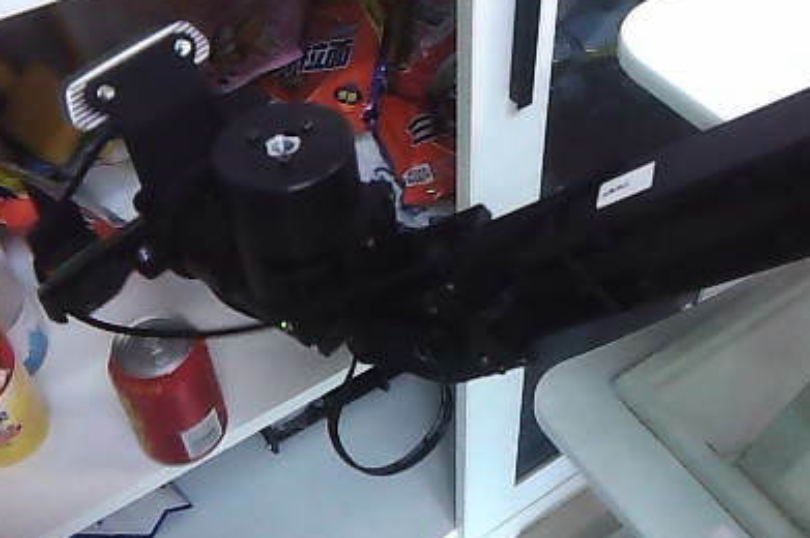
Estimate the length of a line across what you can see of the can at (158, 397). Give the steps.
True size ≈ 6.3 cm
Opposite edges: (126, 407), (217, 380)
Size in the image = √((217 − 126)² + (407 − 380)²) = 95 px
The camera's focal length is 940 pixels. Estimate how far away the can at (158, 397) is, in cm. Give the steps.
Distance from the camera = focal length × true size ÷ size in the image = 940 × 6.3 ÷ 95 = 62.3 cm
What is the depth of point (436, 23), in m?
0.877
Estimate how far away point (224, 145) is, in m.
0.408
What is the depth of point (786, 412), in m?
0.766
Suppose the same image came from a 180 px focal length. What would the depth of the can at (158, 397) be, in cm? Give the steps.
Distance from the camera = focal length × true size ÷ size in the image = 180 × 6.3 ÷ 95 = 11.9 cm
